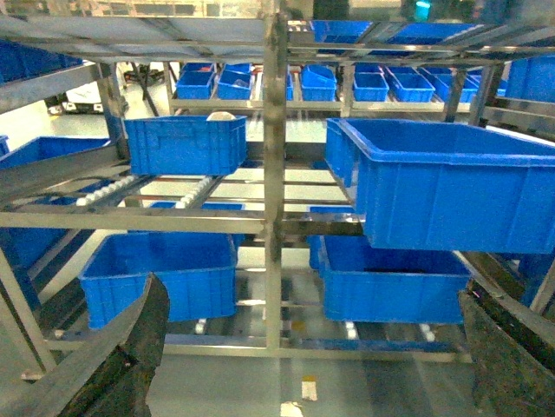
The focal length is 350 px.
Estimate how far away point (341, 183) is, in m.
1.00
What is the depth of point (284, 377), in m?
1.20
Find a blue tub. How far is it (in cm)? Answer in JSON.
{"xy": [203, 295], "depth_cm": 102.7}
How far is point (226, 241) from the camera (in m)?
1.32
